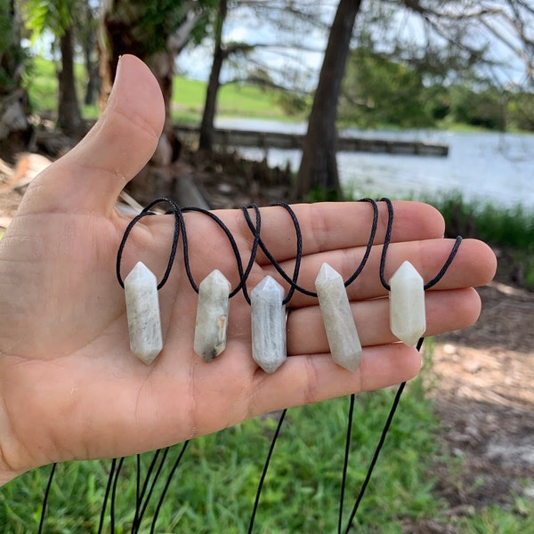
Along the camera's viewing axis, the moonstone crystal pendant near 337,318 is 309 millimetres out.
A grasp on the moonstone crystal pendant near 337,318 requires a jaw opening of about 10 millimetres.
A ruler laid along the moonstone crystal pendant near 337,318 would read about 39 millimetres.
